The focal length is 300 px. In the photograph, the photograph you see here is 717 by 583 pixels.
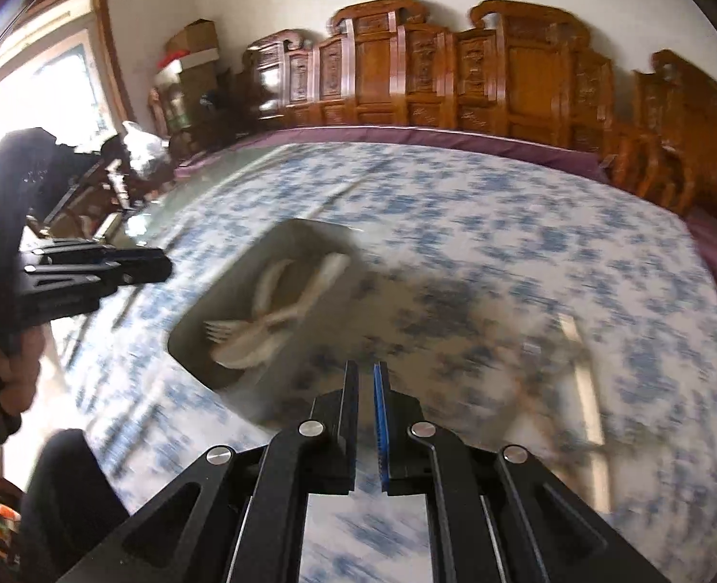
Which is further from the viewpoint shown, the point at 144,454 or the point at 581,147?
the point at 581,147

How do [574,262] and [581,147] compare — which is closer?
[574,262]

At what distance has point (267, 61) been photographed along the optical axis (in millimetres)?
1331

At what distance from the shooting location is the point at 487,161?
1.732 ft

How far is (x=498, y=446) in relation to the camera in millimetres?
180

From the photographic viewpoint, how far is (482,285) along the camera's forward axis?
295mm

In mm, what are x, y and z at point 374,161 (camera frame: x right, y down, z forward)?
(32, -273, 579)

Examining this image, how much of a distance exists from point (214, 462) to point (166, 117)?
2165mm

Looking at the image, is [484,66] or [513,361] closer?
[513,361]

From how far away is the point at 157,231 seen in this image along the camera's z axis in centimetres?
54.4

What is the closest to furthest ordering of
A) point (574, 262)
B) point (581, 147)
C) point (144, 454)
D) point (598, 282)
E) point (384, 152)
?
point (144, 454), point (598, 282), point (574, 262), point (384, 152), point (581, 147)

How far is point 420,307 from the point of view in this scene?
28.8 cm

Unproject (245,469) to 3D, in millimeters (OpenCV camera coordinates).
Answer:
(-32, 49, 67)

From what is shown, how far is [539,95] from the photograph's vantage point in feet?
2.66

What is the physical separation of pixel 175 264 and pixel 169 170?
1.53 metres

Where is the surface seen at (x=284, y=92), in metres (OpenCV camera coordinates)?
(-0.434, -1.163, 1.405)

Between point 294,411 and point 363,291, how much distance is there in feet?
0.48

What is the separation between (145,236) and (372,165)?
0.54m

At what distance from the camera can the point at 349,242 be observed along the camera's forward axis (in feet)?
1.04

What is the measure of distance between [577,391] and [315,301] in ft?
0.79

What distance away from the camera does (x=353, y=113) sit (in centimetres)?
128.3

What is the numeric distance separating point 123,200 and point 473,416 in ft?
5.99

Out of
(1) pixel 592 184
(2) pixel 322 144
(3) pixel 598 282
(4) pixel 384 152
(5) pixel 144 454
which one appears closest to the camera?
(5) pixel 144 454
